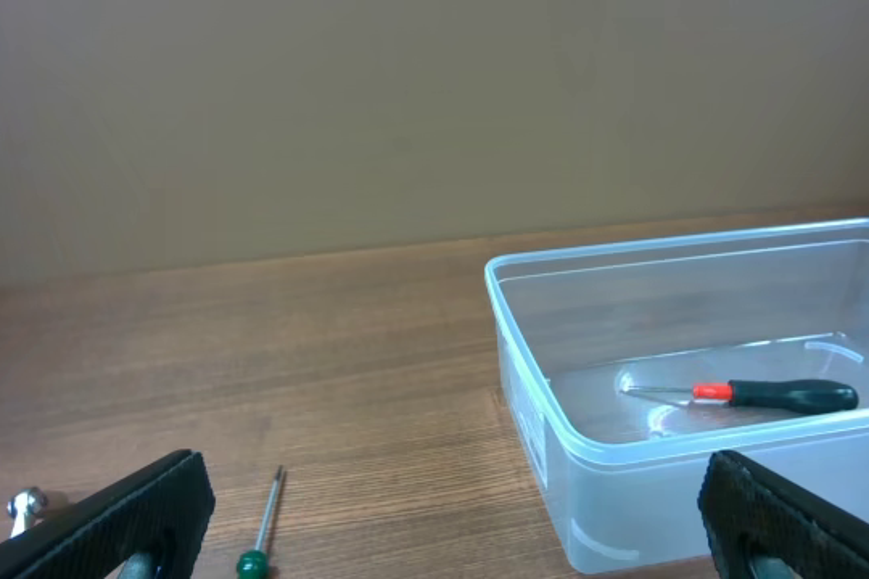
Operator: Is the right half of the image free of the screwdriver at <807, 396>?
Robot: no
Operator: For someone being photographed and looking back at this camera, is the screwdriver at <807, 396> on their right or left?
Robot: left
